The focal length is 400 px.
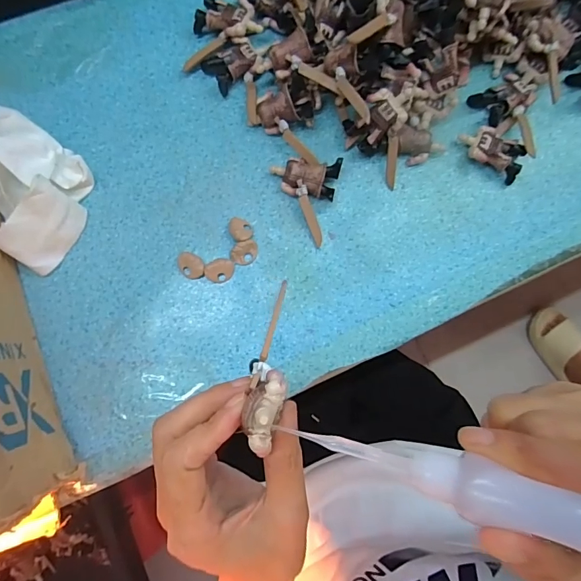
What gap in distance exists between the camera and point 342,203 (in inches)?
14.08

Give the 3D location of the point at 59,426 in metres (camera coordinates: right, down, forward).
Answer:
(-0.174, 0.102, 0.303)

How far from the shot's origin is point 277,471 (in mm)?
191

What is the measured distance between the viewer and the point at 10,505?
220mm

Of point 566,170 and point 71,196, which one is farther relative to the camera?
point 566,170

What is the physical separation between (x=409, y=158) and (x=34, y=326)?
35.4 cm

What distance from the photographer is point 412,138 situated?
0.351 metres

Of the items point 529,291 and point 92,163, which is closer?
point 92,163

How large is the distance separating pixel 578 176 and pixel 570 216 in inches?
1.53

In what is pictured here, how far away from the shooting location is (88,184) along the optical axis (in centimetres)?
33.8

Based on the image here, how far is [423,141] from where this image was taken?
0.349 m

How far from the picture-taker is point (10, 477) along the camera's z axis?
9.10 inches

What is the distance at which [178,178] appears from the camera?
351mm

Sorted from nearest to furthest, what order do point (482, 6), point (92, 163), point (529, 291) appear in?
point (482, 6)
point (92, 163)
point (529, 291)

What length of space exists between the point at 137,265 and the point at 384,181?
0.230 meters

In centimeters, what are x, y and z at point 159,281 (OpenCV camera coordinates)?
(-11.1, -0.8, 33.8)

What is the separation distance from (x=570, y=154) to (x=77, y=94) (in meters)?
0.453

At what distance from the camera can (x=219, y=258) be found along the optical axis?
0.342 metres

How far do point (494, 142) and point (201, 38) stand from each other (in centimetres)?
28.1

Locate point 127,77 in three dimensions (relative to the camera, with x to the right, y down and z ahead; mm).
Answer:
(-150, -195, 361)

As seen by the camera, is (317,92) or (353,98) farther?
(317,92)

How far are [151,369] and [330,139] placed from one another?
255 mm

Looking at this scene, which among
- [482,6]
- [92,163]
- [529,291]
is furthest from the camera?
[529,291]
